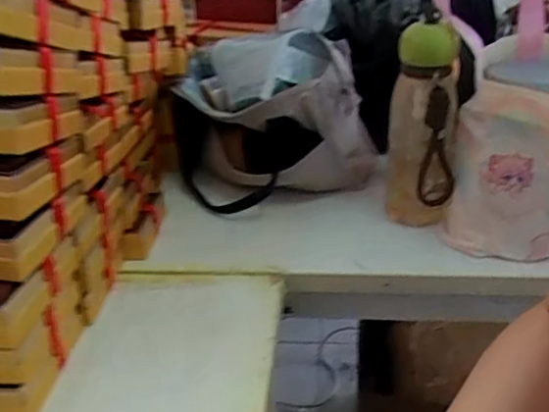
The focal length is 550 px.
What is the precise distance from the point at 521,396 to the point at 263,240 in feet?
1.118

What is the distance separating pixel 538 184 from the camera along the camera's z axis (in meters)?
0.529

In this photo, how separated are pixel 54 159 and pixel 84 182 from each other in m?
0.063

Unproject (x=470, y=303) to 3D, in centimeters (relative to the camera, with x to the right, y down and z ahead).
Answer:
(20.9, 10.4, 58.9)

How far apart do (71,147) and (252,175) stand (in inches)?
10.59

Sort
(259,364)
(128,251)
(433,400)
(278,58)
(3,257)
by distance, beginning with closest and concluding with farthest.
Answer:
(3,257) → (259,364) → (128,251) → (278,58) → (433,400)

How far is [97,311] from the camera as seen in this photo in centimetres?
52.1

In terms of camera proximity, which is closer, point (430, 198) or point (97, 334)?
point (97, 334)

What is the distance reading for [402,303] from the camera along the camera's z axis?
1.956ft

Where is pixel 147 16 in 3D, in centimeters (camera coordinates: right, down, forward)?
(-15.4, -22.9, 66.7)

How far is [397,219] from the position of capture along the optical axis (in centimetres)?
65.9

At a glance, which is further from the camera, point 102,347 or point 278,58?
point 278,58

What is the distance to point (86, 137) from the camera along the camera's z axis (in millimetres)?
502

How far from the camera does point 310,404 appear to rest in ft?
4.388

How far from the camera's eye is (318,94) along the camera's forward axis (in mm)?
644

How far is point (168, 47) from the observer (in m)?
0.701

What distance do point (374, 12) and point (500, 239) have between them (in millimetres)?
350

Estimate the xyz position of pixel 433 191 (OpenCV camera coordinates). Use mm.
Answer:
(181, -16, 627)

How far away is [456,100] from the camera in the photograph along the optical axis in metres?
0.586

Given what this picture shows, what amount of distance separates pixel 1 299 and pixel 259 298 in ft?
0.764

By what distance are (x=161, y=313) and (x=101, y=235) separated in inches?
3.70

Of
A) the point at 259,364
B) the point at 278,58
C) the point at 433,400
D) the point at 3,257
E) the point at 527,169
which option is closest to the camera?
the point at 3,257

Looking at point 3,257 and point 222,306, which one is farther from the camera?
point 222,306
